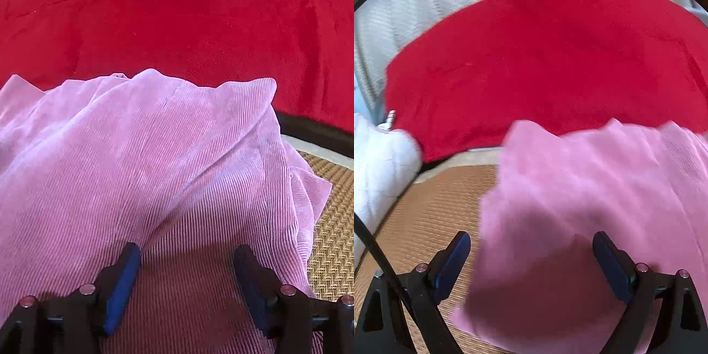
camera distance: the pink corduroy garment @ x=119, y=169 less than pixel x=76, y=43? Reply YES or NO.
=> YES
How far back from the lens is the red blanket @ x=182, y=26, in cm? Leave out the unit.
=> 28.4
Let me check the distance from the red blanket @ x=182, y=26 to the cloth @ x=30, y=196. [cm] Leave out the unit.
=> 32.0
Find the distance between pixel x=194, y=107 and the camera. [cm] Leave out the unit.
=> 17.7
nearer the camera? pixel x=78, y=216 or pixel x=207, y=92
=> pixel x=78, y=216
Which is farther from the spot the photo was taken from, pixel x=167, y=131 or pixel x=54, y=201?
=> pixel x=167, y=131
